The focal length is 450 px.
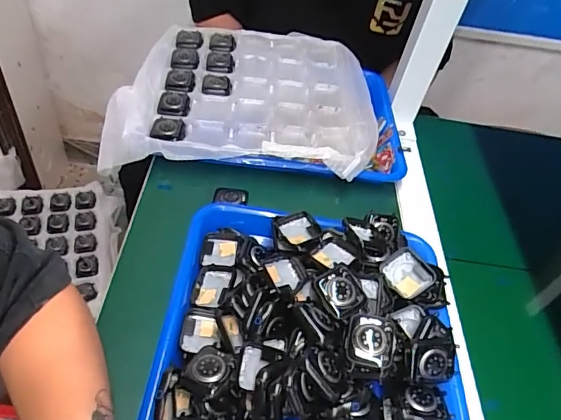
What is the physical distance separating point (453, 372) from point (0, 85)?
1175 mm

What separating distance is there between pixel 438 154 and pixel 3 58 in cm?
105.1

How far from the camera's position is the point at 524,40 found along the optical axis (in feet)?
3.81

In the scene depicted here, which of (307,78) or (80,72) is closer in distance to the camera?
(307,78)

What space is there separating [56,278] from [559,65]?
1.31m

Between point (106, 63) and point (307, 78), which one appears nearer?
point (307, 78)

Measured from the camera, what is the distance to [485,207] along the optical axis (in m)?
0.83

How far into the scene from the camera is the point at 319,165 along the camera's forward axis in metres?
0.52

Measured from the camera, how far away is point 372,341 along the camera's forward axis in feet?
1.15

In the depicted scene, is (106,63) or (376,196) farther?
(106,63)

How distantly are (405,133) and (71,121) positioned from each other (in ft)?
4.09

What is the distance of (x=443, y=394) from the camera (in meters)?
0.37

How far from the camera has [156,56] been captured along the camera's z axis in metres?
0.61

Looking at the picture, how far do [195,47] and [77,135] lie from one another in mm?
958

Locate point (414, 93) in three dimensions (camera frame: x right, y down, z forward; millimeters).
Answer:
(179, -155, 627)

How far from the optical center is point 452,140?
2.391ft

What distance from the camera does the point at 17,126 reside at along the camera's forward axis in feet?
3.82

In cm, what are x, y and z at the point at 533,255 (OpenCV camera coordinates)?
(46.9, 8.7, 86.7)

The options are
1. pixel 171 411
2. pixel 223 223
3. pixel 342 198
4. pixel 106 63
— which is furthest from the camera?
pixel 106 63

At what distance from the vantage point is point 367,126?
56.1 cm

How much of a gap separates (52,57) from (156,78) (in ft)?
2.99

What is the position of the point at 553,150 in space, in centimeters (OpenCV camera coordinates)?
(41.9, -9.1, 72.9)

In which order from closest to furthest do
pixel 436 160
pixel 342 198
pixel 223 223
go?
pixel 223 223 → pixel 342 198 → pixel 436 160
